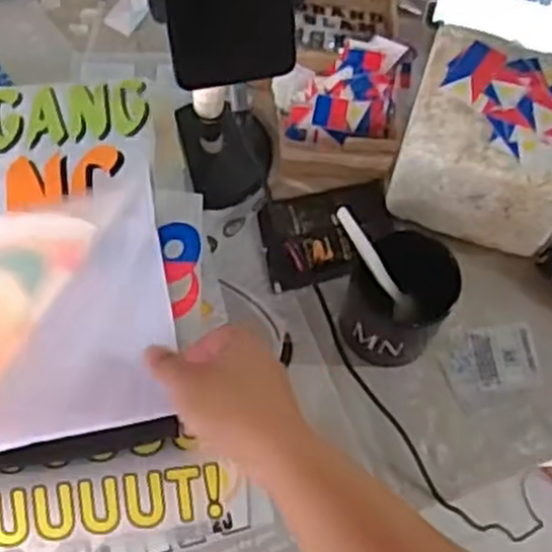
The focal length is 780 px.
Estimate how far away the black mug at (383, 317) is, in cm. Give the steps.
Edges: (401, 228), (401, 366)
True span ≈ 11.0 cm
Span in pixels = 366 - 228 = 138 px
Distance from the camera = focal length * true span / span in pixels = 780 * 11.0 / 138 = 62.2 cm
